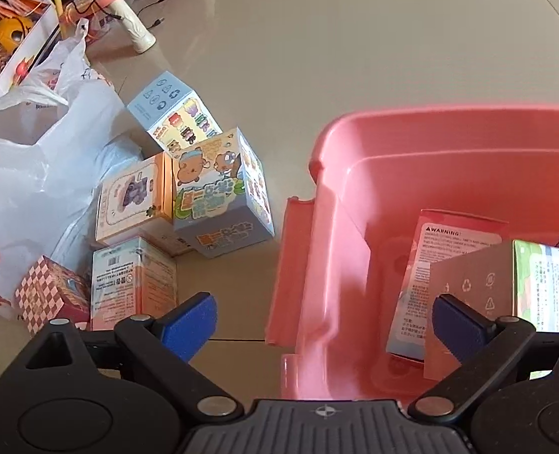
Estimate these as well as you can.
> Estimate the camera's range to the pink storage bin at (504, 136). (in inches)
7.7 in
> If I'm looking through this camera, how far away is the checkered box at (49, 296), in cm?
31.8 cm
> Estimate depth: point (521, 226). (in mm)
260 mm
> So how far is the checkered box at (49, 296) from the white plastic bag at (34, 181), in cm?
11.9 cm
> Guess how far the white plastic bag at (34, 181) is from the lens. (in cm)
32.9 cm
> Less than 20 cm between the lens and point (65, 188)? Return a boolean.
false
